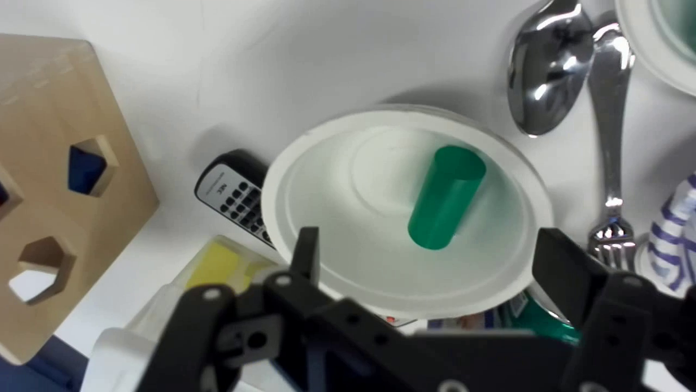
distance camera to the surface at [351, 127]: 0.182 m
depth reading for the surface at [577, 256]: 0.132 m
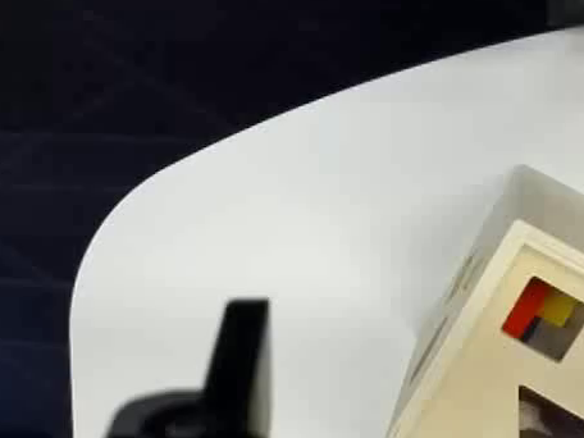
distance camera to the surface at [0, 187]: 1.530 m
depth reading for the surface at [448, 213]: 0.600 m
